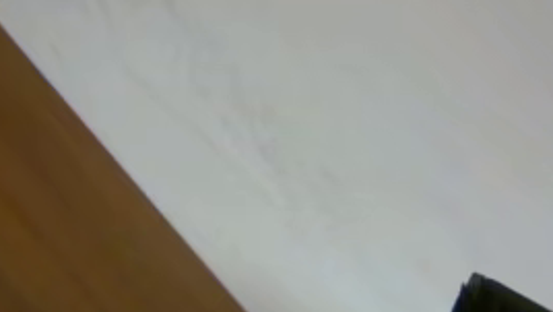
How far from the point at (324, 298) is the point at (434, 56)?
1) 46 centimeters
2) 23 centimeters
3) 32 centimeters
4) 65 centimeters
-> 2
How far from the point at (42, 98) is the point at (219, 46)?
1) 24 centimeters
2) 15 centimeters
-> 2
How far from the point at (201, 193) is the point at (139, 34)?
1) 14 centimeters
2) 3 centimeters
3) 7 centimeters
-> 1
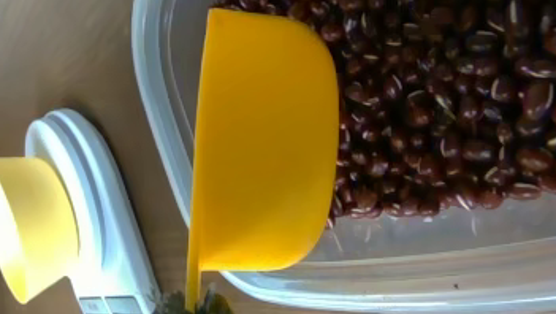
How far from the point at (254, 107) is the point at (382, 191)?
1) 3 centimeters
2) 7 centimeters
3) 15 centimeters
-> 2
How far from the point at (16, 67) is the point at (278, 283)?
1) 87 centimeters
2) 50 centimeters
3) 151 centimeters
-> 2
How far from the point at (163, 146) is the point at (186, 235)?
1) 4 centimeters
2) 8 centimeters
3) 2 centimeters
4) 17 centimeters
-> 4
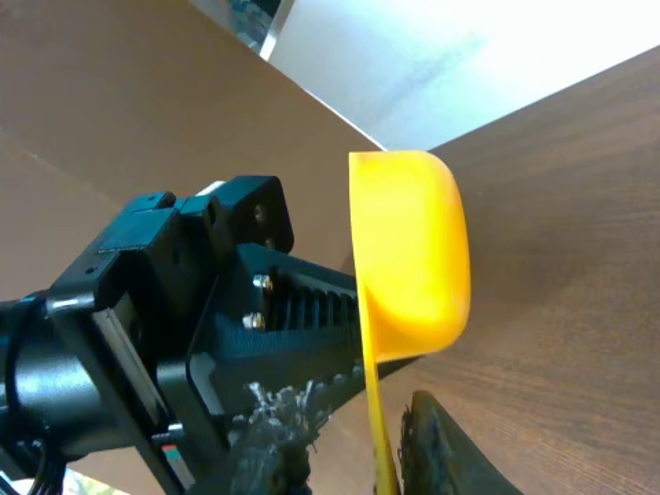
How far from the point at (575, 187) is the point at (270, 83)?
1) 66 centimeters
2) 130 centimeters
3) 92 centimeters
-> 1
How far from the point at (274, 209) is the point at (197, 343)?
1) 16 centimeters
2) 9 centimeters
3) 47 centimeters
4) 28 centimeters
-> 2
How far from the point at (444, 263) is the point at (266, 33)?
1) 148 centimeters
2) 94 centimeters
-> 2
